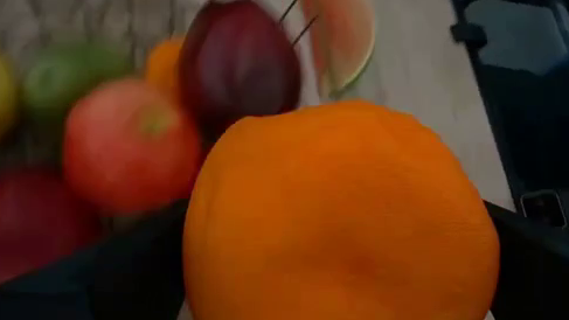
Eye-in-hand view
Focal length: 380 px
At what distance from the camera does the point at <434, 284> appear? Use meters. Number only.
0.075

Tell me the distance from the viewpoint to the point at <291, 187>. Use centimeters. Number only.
7.7

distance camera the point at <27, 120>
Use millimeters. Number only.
280

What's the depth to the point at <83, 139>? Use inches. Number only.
7.8

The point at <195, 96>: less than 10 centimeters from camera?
no

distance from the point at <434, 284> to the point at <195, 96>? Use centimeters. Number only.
18.1

